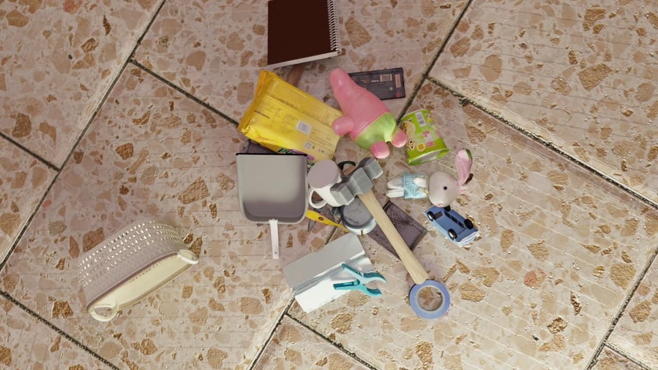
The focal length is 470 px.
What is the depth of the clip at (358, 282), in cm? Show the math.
Edge pixels: (334, 283), (379, 295)
True size ~ 10.9 cm
Size in the image = sqrt((379 - 334)**2 + (295 - 283)**2) = 47 px
Distance from the camera = focal length * true size / size in the image = 470 * 10.9 / 47 = 109.0 cm
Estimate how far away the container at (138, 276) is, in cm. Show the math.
Edge pixels: (86, 308), (184, 242)
True size ~ 27.1 cm
Size in the image = sqrt((184 - 86)**2 + (308 - 242)**2) = 118 px
Distance from the camera = focal length * true size / size in the image = 470 * 27.1 / 118 = 107.9 cm
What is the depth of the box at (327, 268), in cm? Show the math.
Edge pixels: (294, 297), (369, 257)
True size ~ 20.0 cm
Size in the image = sqrt((369 - 294)**2 + (297 - 257)**2) = 85 px
Distance from the camera = focal length * true size / size in the image = 470 * 20.0 / 85 = 110.6 cm
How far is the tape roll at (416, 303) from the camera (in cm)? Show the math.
Edge pixels: (408, 299), (450, 299)
True size ~ 9.7 cm
Size in the image = 450 - 408 = 42 px
Distance from the camera = focal length * true size / size in the image = 470 * 9.7 / 42 = 108.5 cm
